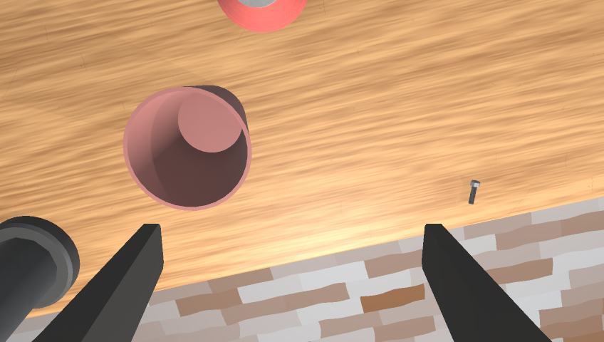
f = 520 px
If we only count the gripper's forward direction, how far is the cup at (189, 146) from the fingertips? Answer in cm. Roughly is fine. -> ~30 cm
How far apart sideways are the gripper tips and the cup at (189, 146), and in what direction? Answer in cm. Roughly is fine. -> left: 9 cm
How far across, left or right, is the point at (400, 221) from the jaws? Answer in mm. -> right: 102 mm
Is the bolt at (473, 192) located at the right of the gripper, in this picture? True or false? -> true
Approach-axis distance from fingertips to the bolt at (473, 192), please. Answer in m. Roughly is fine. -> ~0.29 m
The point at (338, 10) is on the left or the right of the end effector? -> right
